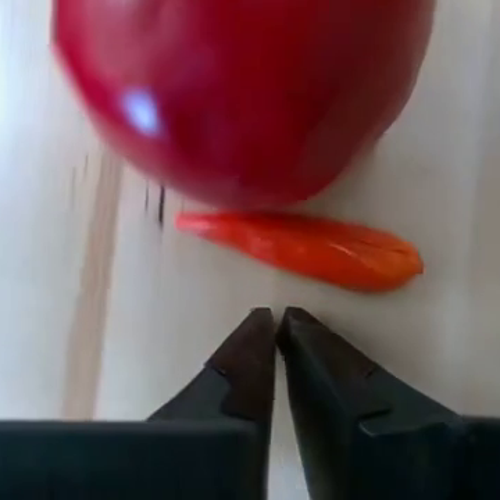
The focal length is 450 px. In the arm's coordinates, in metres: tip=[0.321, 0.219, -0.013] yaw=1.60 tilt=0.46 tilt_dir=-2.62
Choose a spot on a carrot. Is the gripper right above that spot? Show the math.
Carrot: pixel (353, 256)
Going straight down, the gripper lands at: (284, 332)
Offset right in the picture ≈ 0.017 m
Offset up in the picture ≈ 0.018 m
Picture right, in the arm's axes = (cos(yaw), sin(yaw)) = (cos(1.60), sin(1.60)) = (-0.029, 1.000)
Picture up, in the arm's axes = (-sin(yaw), cos(yaw)) = (-1.000, -0.029)
Move = offset right × picture right + offset up × picture up = 0.017 × (-0.029, 1.000) + 0.018 × (-1.000, -0.029) = (-0.018, 0.016) m
Target = tip + move = (0.321, 0.219) + (-0.018, 0.016) = (0.303, 0.235) m
Distance to move = √((-0.018)² + 0.016²) = 0.024 m
Lined up (within 0.02 m)? 0.024 ≥ 0.02, so no
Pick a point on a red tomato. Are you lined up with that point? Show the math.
Red tomato: pixel (242, 90)
Going straight down, the gripper lands at: (284, 332)
Offset right in the picture ≈ 0.003 m
Offset up in the picture ≈ 0.037 m
Picture right, in the arm's axes = (cos(yaw), sin(yaw)) = (cos(1.60), sin(1.60)) = (-0.029, 1.000)
Picture up, in the arm's axes = (-sin(yaw), cos(yaw)) = (-1.000, -0.029)
Move = offset right × picture right + offset up × picture up = 0.003 × (-0.029, 1.000) + 0.037 × (-1.000, -0.029) = (-0.037, 0.002) m
Target = tip + move = (0.321, 0.219) + (-0.037, 0.002) = (0.284, 0.221) m
Distance to move = √((-0.037)² + 0.002²) = 0.037 m
Lined up (within 0.02 m)? 0.037 ≥ 0.02, so no
